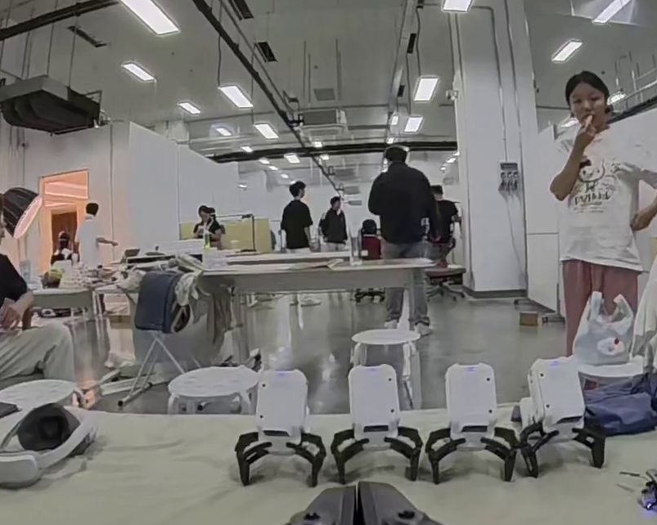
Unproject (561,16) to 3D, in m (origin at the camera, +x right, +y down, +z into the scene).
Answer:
(3.564, -3.930, 6.045)

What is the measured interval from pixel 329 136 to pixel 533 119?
372.3 cm

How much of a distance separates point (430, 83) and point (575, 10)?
2718 millimetres

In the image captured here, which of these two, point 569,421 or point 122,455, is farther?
point 122,455

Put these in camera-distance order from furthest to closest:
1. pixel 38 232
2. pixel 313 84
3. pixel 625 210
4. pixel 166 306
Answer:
pixel 313 84, pixel 38 232, pixel 166 306, pixel 625 210

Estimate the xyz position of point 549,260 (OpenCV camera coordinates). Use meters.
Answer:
(2.381, -0.040, 4.645)

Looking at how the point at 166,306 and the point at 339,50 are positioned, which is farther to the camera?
the point at 339,50

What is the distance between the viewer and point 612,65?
22.358 ft

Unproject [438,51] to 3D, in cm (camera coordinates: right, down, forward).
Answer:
(169.6, -339.0, 682.3)

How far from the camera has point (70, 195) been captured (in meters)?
6.93

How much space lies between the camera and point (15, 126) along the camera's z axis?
6.37 metres

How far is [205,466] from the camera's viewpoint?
0.82 meters

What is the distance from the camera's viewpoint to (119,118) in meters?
7.70

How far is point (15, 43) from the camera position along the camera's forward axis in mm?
6195

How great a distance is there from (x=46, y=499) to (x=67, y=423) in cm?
23.5

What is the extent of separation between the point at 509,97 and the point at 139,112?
6.32m

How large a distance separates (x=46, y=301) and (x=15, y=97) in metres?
5.22

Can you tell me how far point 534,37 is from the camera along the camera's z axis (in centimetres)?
634.8

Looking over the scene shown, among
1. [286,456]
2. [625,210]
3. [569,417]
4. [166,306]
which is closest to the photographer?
[569,417]

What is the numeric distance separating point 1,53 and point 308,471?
8.53 m

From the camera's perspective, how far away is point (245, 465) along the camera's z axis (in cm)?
77.0

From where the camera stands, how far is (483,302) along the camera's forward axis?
570.7 cm

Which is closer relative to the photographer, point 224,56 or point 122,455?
point 122,455
